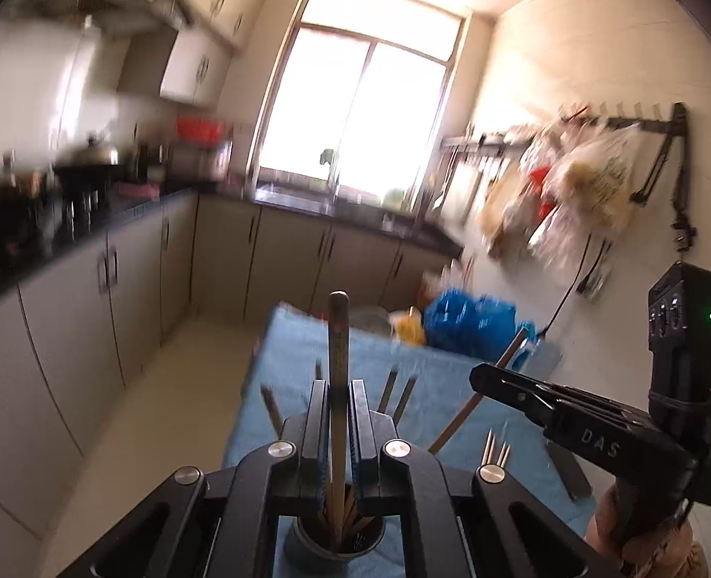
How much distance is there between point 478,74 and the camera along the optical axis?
1.64 m

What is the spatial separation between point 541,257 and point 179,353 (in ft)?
5.33

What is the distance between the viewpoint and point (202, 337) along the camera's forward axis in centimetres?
152.8

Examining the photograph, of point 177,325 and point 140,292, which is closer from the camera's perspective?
point 140,292

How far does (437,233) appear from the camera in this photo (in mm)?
1883

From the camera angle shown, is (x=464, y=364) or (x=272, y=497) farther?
(x=464, y=364)

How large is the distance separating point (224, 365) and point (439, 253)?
1.27m

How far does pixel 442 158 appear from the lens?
6.098 feet

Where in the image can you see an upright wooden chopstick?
(338, 356)

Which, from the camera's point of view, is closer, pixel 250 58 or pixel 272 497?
pixel 272 497

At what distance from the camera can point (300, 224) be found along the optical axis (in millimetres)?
1511

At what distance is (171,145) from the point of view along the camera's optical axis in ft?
4.17

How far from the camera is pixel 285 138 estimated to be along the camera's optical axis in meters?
1.90

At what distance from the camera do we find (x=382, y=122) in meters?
1.88

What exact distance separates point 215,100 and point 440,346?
1998 millimetres

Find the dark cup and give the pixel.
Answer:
(334, 547)

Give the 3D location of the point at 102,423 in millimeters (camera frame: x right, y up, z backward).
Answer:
(-971, -500, -778)

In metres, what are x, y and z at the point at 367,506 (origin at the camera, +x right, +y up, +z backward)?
(0.004, -0.057, -0.065)

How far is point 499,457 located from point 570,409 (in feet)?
1.54
